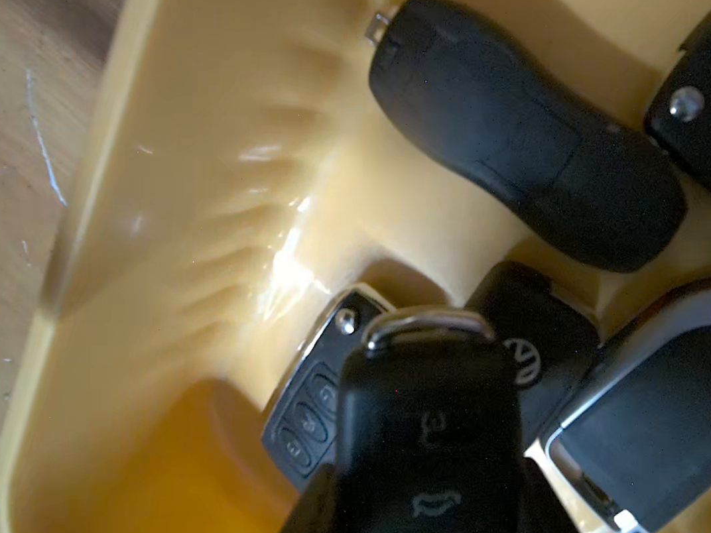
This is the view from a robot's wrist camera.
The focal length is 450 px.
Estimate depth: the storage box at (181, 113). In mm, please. ~84 mm
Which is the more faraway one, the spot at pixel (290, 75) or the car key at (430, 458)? the spot at pixel (290, 75)
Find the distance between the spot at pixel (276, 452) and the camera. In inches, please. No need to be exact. ~6 in
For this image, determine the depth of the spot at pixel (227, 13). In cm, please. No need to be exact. ~8 cm
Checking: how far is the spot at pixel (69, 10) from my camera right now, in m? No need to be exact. ~0.16 m
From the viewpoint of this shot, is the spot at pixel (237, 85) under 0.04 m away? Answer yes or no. no
